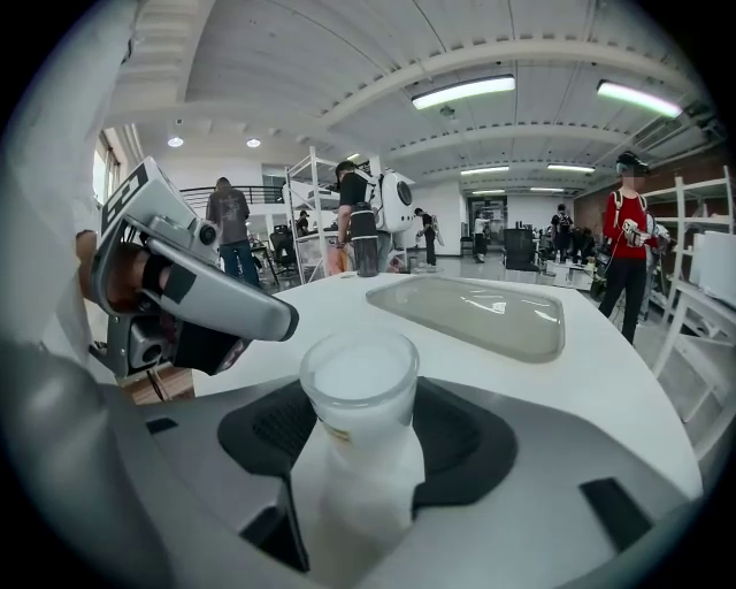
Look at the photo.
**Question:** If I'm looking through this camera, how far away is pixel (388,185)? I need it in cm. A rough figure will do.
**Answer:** 112 cm

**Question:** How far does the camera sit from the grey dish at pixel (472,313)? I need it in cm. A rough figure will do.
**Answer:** 27 cm

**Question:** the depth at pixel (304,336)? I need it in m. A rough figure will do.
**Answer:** 0.28 m

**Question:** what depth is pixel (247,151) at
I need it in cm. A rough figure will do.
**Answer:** 504 cm

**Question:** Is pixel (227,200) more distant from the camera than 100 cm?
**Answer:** yes

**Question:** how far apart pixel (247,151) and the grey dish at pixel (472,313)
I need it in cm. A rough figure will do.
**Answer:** 900 cm

